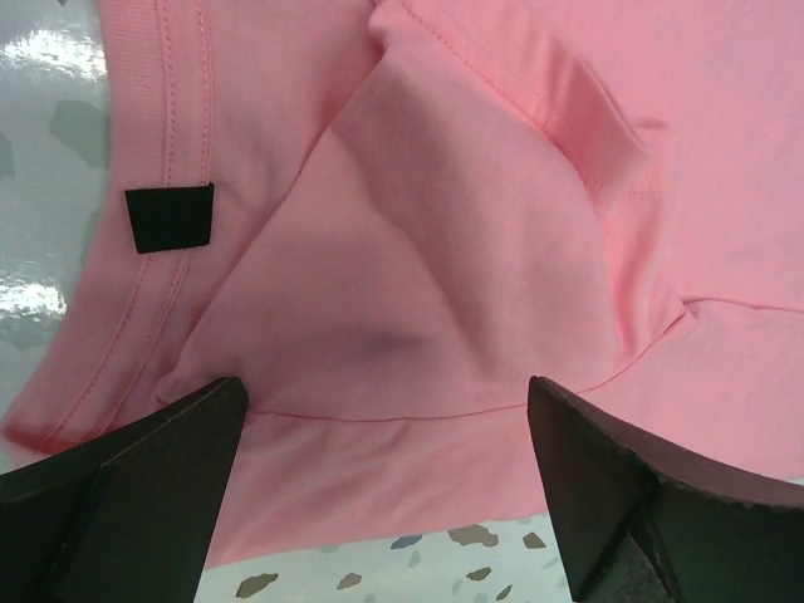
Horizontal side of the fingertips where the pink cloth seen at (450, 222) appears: right
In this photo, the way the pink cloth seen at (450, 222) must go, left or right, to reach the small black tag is left.
